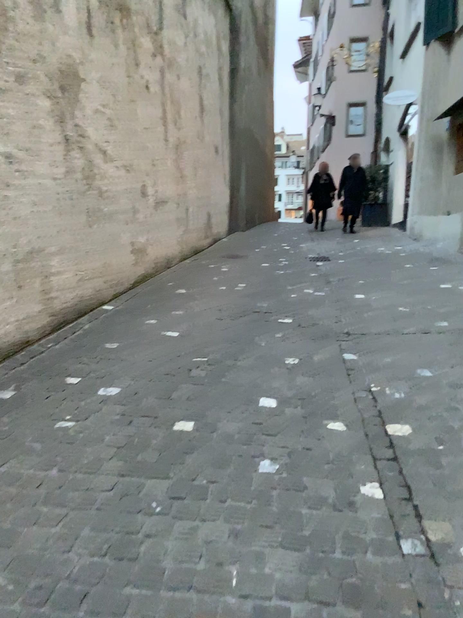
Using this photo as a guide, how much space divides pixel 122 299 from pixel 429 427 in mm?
3140

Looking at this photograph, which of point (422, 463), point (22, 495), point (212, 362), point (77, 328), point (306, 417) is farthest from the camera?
point (77, 328)

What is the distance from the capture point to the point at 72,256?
396 centimetres

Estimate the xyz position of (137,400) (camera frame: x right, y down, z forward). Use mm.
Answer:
(-500, 528, 2740)

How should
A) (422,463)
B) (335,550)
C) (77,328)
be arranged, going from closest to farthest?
(335,550)
(422,463)
(77,328)

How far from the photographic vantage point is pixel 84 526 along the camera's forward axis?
1.75 meters

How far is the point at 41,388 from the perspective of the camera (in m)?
2.86

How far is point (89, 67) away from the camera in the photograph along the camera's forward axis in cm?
422

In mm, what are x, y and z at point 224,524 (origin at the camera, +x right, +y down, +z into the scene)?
(-22, 771, 1778)

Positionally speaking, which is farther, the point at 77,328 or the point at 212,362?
the point at 77,328

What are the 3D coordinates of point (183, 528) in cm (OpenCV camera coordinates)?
(-16, 78, 175)

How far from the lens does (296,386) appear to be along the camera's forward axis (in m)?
2.98

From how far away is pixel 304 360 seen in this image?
3.41 m

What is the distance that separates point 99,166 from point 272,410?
278cm

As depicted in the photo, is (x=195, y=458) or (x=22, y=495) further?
(x=195, y=458)

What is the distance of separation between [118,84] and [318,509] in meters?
4.24

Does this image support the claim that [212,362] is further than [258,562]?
Yes

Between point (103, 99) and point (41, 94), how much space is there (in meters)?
1.07

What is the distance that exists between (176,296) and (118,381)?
2040 millimetres

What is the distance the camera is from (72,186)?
393cm

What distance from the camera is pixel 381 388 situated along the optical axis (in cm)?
296

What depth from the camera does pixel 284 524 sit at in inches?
70.2

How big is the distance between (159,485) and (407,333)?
2611 millimetres
